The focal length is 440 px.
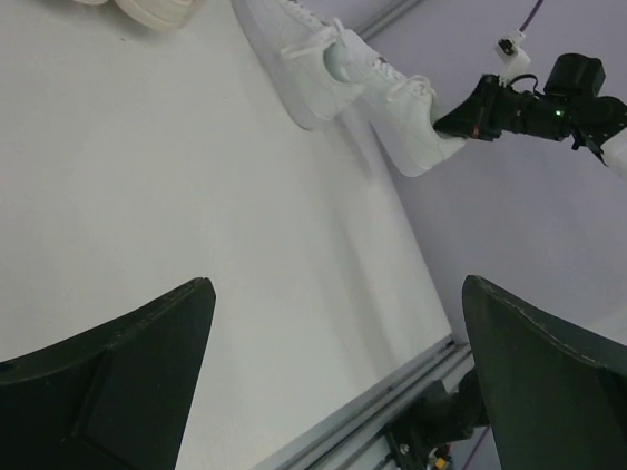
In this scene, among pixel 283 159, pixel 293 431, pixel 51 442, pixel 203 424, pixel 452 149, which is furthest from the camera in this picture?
pixel 452 149

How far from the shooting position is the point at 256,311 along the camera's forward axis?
0.473m

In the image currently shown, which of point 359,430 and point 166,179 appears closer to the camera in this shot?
point 166,179

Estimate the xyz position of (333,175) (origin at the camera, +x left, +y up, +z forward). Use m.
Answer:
(-0.034, 0.099, 0.724)

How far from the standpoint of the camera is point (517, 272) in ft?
2.721

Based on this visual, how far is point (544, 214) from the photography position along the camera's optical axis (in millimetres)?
795

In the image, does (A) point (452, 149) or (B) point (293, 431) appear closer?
(B) point (293, 431)

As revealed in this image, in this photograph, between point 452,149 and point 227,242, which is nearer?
point 227,242

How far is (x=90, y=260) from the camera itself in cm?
35.6

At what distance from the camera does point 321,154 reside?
0.717 meters

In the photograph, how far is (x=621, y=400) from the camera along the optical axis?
63mm

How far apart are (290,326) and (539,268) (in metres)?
0.549

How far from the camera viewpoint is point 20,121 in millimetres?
355

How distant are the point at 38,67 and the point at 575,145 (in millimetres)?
656

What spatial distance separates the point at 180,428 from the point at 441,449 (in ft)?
2.062

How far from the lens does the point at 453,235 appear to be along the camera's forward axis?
35.40 inches

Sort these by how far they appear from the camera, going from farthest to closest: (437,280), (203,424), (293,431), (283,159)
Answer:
(437,280), (283,159), (293,431), (203,424)

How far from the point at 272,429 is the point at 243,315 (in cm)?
11.5

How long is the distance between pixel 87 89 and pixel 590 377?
461 mm

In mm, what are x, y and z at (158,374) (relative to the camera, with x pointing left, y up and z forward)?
(38, -34, 107)

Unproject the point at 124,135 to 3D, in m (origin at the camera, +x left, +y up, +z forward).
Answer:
(0.184, 0.097, 0.428)

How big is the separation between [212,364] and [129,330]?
1.072 ft

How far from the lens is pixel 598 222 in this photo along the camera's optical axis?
0.743 metres
